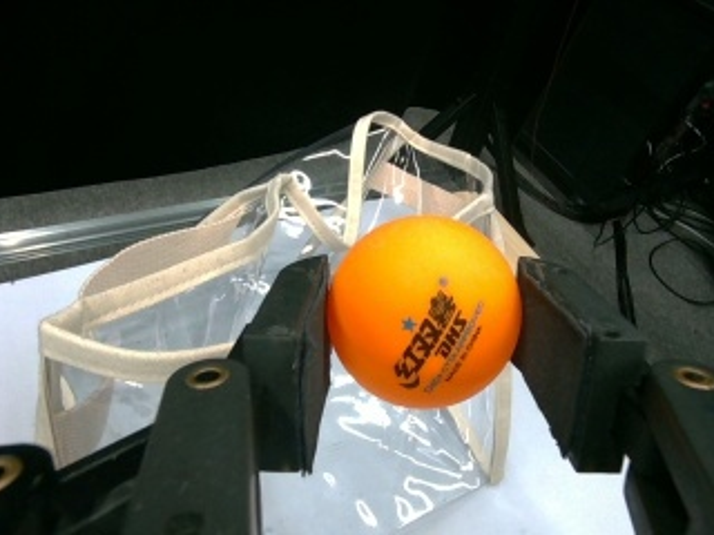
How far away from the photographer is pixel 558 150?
158.0 cm

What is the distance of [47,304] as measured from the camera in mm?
374

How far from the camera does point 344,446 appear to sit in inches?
13.26

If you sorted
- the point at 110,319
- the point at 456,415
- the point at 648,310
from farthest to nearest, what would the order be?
the point at 648,310, the point at 456,415, the point at 110,319

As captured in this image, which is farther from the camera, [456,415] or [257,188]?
[456,415]

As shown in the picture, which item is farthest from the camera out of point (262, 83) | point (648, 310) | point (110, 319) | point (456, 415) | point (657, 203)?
point (657, 203)

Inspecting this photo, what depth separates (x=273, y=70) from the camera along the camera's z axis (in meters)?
1.263

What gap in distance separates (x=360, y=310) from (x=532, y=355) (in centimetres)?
3.2

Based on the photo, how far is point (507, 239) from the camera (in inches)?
20.79

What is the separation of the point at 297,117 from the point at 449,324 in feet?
4.638

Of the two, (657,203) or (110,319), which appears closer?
(110,319)

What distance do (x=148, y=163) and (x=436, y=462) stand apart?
3.883 feet

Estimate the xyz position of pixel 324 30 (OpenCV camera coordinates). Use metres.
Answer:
(-0.082, -0.613, 1.252)

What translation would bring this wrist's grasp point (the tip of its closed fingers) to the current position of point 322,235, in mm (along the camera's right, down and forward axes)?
(-37, -27, 200)

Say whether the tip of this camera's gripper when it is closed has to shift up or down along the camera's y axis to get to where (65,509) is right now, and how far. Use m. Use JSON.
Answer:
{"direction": "down", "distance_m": 0.023}

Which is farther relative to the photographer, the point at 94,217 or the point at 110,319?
the point at 94,217

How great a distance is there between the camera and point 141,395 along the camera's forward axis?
33.8 centimetres

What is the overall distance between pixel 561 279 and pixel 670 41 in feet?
4.964

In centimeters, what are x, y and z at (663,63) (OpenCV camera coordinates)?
(83.0, -55.3, 125.9)

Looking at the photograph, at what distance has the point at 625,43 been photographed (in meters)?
1.295

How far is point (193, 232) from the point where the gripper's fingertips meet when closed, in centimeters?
19.0

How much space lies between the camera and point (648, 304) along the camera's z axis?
4.554ft

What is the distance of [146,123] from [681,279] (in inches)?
63.48

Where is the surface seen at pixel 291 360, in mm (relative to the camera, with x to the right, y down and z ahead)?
(-9, 13, 71)

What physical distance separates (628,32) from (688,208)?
0.772 metres

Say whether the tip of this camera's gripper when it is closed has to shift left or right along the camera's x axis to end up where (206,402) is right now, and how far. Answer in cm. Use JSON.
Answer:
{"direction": "left", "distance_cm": 3.4}

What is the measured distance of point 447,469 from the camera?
336mm
